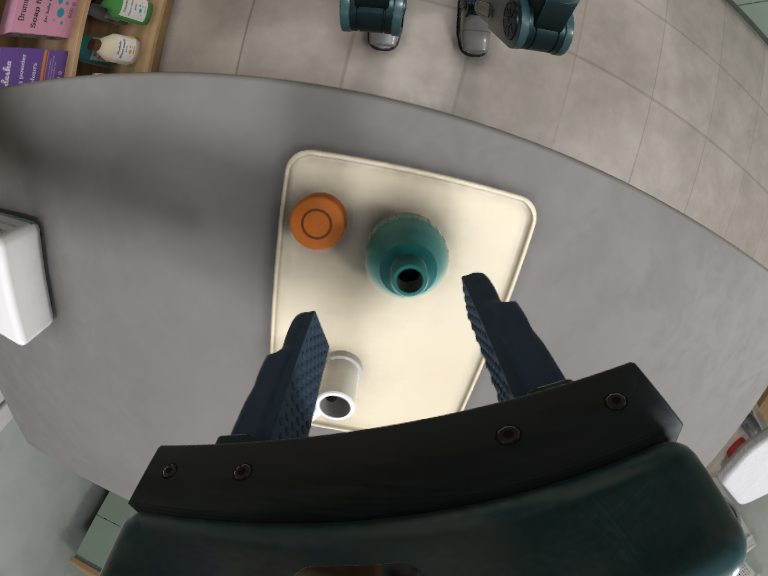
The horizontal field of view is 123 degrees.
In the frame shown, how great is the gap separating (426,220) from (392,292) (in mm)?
48

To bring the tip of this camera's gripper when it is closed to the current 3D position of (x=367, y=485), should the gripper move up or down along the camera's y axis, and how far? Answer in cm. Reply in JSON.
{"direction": "down", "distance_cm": 2.2}

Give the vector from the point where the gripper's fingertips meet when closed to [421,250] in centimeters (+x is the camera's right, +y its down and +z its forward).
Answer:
(1.7, -3.1, 3.9)

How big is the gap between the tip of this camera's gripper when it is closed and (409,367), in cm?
12.5

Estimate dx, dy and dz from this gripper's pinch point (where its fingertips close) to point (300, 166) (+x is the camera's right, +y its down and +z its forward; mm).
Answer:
(-54, -85, 52)

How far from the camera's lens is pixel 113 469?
37.2 cm

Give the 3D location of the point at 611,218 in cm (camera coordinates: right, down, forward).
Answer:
(16.3, -5.0, 21.7)

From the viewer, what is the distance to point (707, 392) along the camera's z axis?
297mm

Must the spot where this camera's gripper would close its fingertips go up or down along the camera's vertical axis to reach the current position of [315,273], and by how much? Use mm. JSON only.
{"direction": "up", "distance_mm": 20}

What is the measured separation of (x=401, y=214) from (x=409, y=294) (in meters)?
0.054

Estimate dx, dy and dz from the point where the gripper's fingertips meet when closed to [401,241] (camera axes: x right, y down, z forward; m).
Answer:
(0.006, -0.036, 0.039)

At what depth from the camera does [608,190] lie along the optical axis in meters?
0.209

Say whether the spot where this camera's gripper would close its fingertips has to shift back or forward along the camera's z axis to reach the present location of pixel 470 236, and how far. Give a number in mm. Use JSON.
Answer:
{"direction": "forward", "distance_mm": 70}

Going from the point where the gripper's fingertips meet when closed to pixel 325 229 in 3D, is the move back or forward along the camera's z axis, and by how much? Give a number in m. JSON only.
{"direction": "forward", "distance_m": 0.056}

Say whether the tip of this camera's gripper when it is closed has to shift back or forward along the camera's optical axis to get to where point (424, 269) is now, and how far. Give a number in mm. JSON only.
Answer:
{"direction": "forward", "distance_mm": 30}

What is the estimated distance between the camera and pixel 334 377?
235 millimetres

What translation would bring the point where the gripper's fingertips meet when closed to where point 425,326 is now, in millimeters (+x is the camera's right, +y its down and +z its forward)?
(26, 16, 98)

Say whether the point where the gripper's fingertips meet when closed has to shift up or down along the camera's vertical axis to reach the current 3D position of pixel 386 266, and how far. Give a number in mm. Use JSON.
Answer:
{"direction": "up", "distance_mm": 23}

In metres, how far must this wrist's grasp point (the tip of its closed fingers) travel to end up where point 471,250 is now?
0.098

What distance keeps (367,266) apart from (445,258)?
1.81 inches
